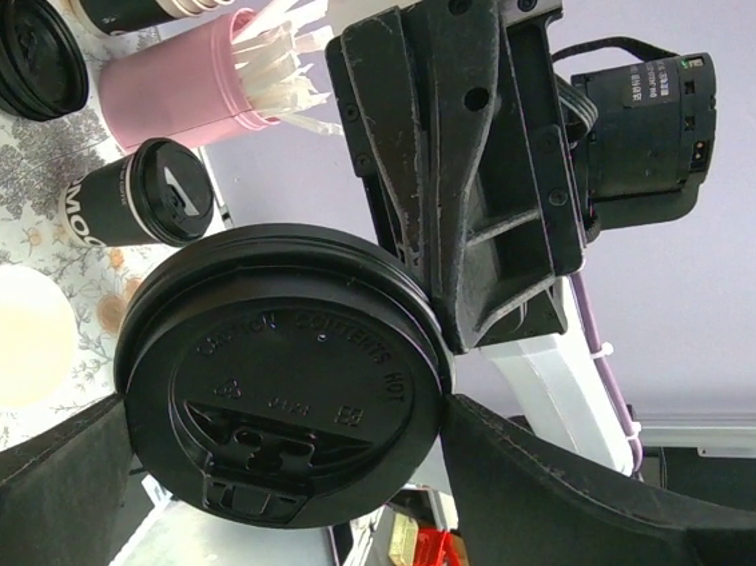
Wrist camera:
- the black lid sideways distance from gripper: 1 millimetre left
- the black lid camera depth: 135 millimetres
